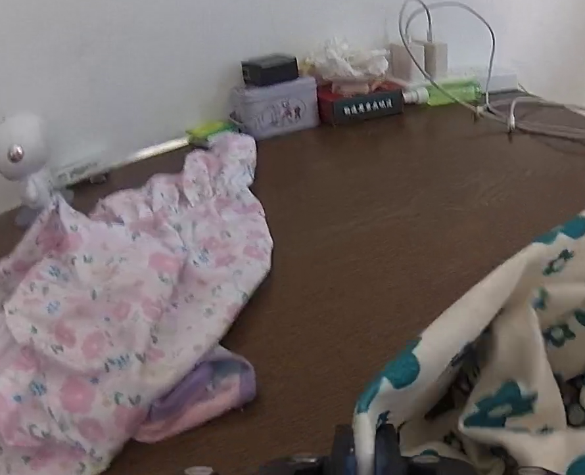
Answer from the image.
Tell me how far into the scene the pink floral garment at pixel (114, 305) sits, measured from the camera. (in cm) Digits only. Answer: 28.5
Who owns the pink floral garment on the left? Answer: The photo can't show who owns the garment, so I can't tell.
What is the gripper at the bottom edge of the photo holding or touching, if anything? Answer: The cream cloth with teal flowers
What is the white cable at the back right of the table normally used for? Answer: It is normally used to charge or power electronic devices.
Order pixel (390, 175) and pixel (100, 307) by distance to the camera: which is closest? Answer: pixel (100, 307)
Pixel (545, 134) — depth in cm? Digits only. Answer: 55.4
